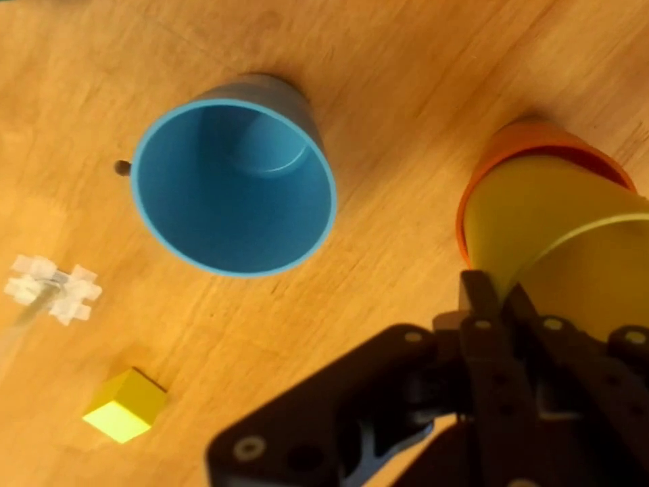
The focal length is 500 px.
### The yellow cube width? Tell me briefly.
Around 42 mm across.

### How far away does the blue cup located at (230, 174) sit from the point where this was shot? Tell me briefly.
Somewhere near 265 mm.

